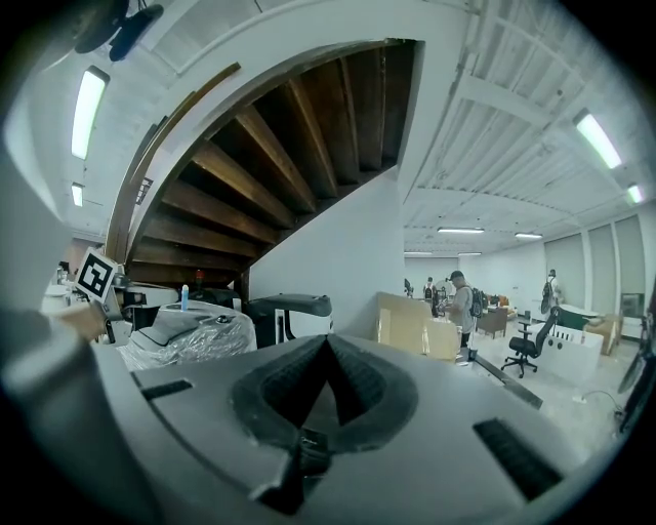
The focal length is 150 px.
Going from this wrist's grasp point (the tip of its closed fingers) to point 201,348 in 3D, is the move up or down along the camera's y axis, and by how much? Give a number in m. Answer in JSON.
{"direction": "down", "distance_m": 0.225}

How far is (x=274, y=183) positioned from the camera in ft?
3.33

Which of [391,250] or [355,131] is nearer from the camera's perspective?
[355,131]

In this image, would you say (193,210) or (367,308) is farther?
(367,308)

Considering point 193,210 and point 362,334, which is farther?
point 362,334

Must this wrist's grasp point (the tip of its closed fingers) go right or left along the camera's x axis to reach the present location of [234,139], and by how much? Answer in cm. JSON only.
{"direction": "left", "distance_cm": 45.9}

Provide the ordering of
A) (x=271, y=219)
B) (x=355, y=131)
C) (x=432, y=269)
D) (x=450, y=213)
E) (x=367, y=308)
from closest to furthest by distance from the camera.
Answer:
(x=355, y=131) → (x=271, y=219) → (x=367, y=308) → (x=450, y=213) → (x=432, y=269)

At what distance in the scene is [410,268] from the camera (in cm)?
492.5

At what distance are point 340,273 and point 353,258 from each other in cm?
19.2

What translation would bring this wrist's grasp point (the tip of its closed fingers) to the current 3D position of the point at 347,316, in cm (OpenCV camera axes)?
(23.0, 51.6, 142.5)

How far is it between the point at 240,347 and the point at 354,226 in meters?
1.40

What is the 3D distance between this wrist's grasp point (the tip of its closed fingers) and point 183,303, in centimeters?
81.5

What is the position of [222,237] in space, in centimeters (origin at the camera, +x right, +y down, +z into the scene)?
(-90.8, -20.8, 120.6)

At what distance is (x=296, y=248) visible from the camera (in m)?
1.65

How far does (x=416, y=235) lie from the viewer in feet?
12.33

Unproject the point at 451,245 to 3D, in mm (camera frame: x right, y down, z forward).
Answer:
(4016, -497, 4161)

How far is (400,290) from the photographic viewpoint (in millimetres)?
1474

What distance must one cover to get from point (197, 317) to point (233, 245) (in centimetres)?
96.7

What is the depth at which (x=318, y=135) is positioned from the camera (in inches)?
32.58

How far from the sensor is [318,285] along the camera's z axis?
1.60m

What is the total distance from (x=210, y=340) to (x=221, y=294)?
1.07 m

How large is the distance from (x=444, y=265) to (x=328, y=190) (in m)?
5.45

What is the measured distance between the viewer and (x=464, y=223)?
2932 mm

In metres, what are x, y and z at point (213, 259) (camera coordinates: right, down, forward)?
(-1.116, -0.011, 1.339)

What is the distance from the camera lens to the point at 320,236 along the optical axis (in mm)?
1608

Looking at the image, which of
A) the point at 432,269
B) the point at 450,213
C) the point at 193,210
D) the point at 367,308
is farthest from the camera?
the point at 432,269

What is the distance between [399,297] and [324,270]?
2.606ft
